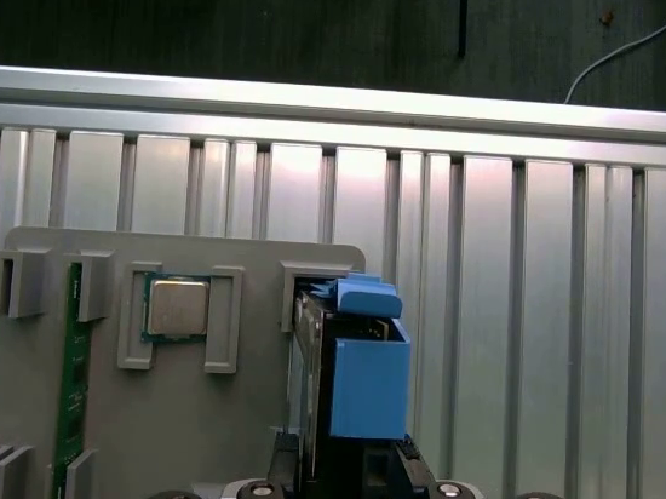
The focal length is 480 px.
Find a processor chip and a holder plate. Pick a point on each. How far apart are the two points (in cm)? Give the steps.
Processor chip: at (176, 308), depth ≈ 25.9 cm
Holder plate: at (168, 458), depth ≈ 26.5 cm
Offset across the image ≈ 8.5 cm
Depth offset = 26.5 - 25.9 = 0.6 cm
Total distance = √(offset across the image² + depth offset²) = √(8.5² + 0.6²) = 8.5 cm
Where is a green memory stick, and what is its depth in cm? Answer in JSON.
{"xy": [73, 385], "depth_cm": 24.8}
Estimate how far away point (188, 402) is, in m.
0.27
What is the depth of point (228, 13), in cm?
111.0
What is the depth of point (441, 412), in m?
0.28
